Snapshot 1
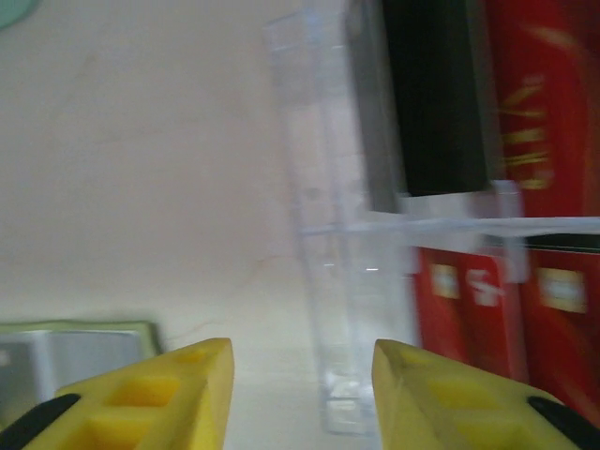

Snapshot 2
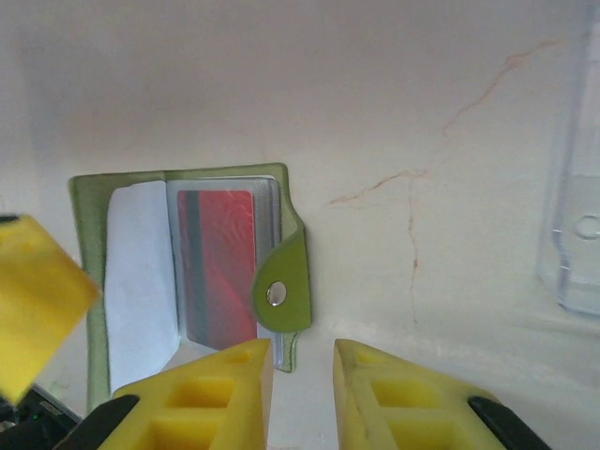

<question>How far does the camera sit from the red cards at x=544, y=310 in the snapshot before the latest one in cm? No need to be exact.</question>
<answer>10 cm</answer>
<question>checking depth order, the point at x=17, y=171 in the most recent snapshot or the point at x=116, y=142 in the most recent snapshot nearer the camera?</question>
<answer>the point at x=116, y=142 in the most recent snapshot</answer>
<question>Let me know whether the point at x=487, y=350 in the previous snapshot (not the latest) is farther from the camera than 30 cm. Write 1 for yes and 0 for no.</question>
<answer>0</answer>
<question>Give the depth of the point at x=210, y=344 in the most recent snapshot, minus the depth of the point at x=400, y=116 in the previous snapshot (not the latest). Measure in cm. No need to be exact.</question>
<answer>10 cm</answer>
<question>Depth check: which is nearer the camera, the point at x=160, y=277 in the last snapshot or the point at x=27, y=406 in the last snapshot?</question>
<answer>the point at x=160, y=277 in the last snapshot</answer>
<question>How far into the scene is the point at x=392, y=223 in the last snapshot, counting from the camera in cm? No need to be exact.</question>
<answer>15 cm</answer>
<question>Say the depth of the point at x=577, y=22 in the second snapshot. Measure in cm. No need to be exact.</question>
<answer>10 cm</answer>
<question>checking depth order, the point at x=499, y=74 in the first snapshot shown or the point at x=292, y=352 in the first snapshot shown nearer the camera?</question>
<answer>the point at x=499, y=74 in the first snapshot shown</answer>
